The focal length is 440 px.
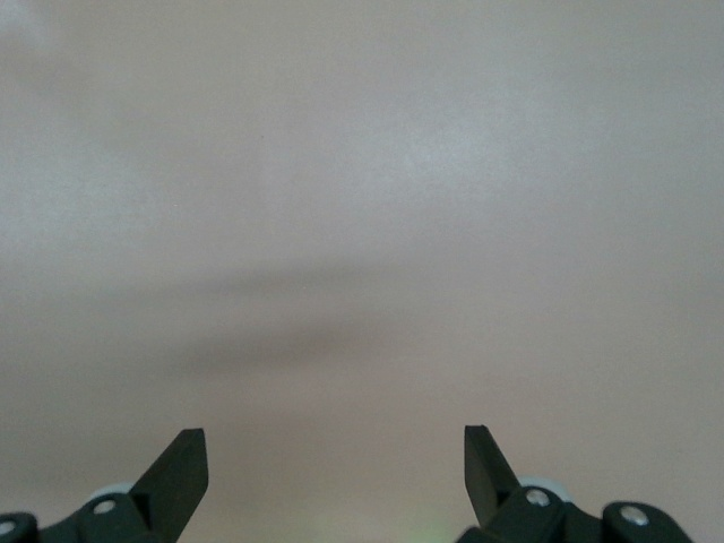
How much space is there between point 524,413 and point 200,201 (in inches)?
22.33

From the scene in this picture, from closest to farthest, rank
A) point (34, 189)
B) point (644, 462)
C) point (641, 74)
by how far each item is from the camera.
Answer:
point (641, 74) < point (34, 189) < point (644, 462)

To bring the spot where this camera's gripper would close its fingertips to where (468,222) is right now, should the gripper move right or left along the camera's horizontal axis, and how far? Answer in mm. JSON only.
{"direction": "right", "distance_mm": 156}

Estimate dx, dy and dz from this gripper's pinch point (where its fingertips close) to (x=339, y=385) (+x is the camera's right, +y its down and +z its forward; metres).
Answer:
(-0.027, 0.108, 0.493)

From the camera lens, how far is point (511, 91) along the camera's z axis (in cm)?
57.7

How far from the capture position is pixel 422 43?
569 mm

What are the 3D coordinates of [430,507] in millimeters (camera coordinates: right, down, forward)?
(104, 371, 690)

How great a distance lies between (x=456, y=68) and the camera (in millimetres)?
574

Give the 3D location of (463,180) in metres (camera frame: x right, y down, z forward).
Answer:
(0.135, -0.128, 0.601)

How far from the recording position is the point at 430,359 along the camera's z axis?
64.7cm

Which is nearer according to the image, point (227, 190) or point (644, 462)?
point (227, 190)

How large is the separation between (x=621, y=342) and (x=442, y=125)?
407 mm

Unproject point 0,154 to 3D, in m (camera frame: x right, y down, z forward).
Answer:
(-0.507, -0.165, 0.604)

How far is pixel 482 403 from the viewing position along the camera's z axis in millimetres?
657

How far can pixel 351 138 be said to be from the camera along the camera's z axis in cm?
59.4

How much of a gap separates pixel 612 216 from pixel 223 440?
26.04 inches

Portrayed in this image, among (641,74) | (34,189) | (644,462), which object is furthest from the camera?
(644,462)

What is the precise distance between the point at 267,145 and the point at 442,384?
426 millimetres

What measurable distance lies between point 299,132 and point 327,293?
226 mm

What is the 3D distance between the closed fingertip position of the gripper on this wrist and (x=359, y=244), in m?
0.467

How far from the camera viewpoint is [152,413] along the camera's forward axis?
669 mm

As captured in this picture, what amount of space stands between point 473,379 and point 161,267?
1.594 ft

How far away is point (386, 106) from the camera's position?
1.923 feet

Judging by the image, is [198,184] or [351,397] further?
[351,397]

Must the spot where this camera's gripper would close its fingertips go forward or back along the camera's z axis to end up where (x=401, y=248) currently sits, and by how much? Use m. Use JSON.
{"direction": "forward", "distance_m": 0.456}

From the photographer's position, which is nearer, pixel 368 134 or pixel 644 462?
pixel 368 134

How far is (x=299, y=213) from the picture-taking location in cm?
61.4
